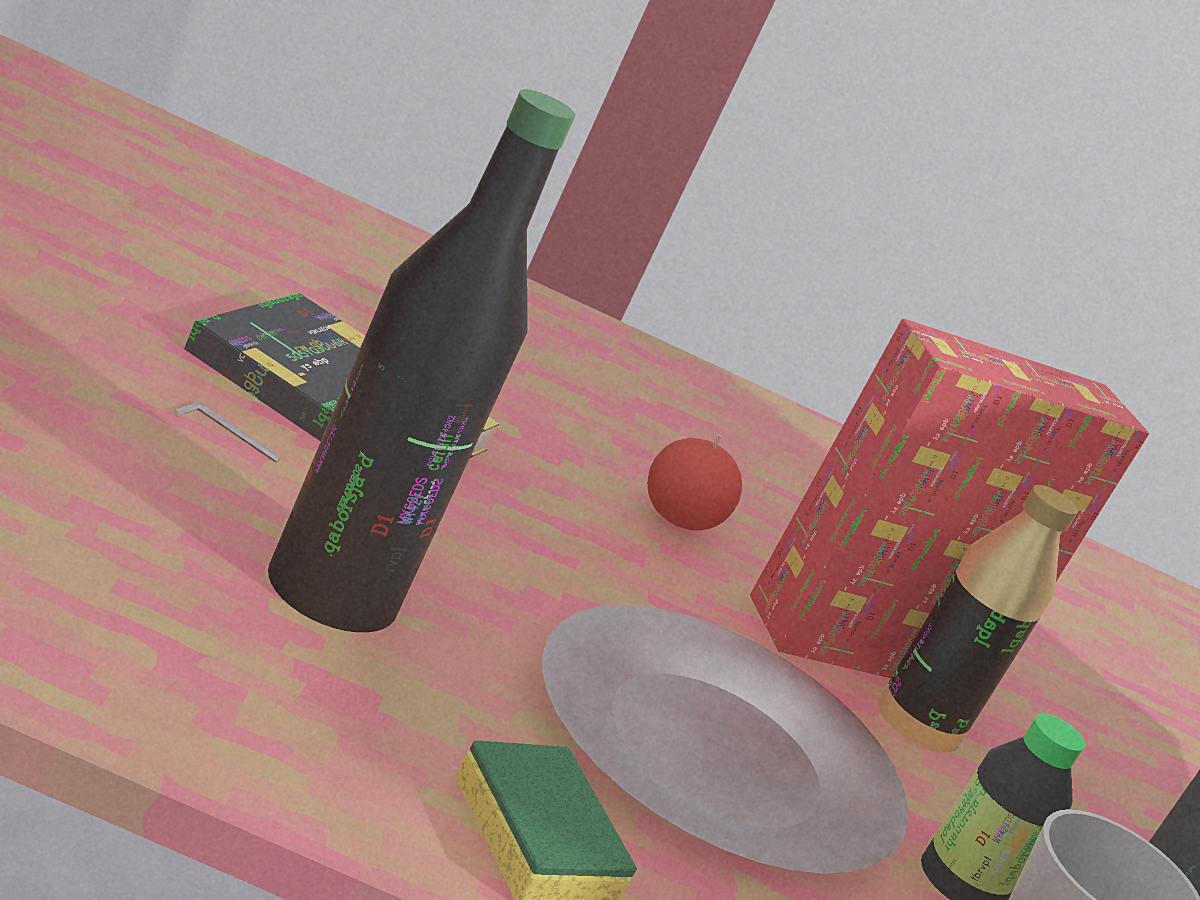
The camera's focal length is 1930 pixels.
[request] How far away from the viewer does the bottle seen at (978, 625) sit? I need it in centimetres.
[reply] 116.2 cm
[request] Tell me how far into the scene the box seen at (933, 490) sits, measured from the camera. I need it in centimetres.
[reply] 118.6 cm
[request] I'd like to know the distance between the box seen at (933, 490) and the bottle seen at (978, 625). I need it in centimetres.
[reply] 8.7 cm
